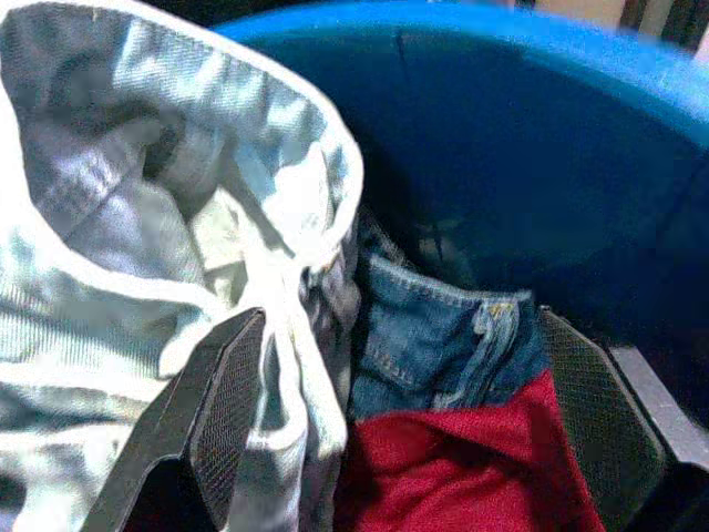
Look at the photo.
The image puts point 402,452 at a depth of 7 in.
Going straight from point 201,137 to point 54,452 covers 4 in.
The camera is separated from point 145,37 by 5 in.
